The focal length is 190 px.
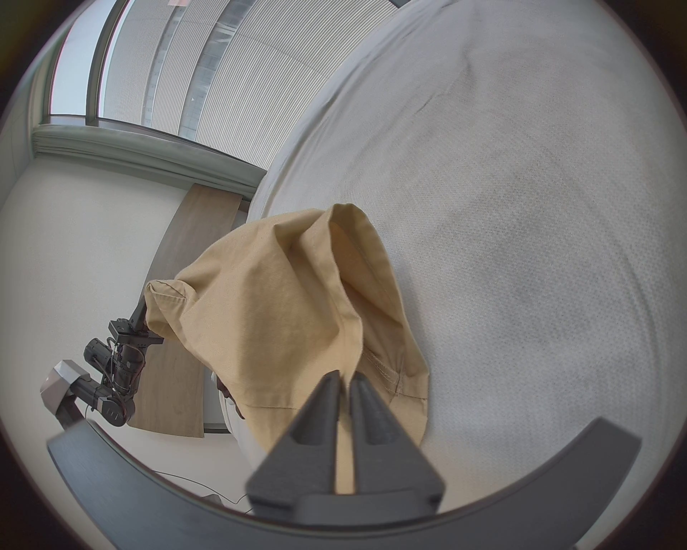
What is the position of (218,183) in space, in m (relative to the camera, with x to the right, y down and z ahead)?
(-0.871, -0.642, 1.064)

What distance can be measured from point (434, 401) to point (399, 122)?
0.767 feet

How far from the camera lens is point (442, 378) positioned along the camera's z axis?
8.5 cm

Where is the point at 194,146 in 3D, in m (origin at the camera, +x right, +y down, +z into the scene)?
(-0.955, -0.826, 0.838)

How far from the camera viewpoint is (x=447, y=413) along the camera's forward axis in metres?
0.076

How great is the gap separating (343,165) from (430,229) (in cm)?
17.1

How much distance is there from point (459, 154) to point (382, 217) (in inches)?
2.96

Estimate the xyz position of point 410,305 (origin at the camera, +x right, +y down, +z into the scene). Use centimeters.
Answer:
(4.2, 1.9, 11.1)

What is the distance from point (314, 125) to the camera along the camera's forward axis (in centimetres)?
42.7

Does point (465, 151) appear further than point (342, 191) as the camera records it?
No

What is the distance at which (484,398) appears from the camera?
65 millimetres

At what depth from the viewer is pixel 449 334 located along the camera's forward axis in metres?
0.088

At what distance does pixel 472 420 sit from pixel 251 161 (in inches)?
60.60

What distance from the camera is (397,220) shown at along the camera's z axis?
5.32 inches

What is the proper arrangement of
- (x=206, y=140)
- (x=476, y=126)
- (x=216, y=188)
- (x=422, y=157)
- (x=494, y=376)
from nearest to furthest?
1. (x=494, y=376)
2. (x=476, y=126)
3. (x=422, y=157)
4. (x=206, y=140)
5. (x=216, y=188)

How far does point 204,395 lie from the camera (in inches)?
25.47

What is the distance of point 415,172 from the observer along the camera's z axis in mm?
127

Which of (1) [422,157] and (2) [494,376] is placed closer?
(2) [494,376]

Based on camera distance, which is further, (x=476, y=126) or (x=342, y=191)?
(x=342, y=191)

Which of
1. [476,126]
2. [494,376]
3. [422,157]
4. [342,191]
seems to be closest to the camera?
[494,376]

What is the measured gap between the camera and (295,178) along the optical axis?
398mm

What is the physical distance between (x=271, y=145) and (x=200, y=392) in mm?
1477

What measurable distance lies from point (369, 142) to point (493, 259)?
18.9 centimetres
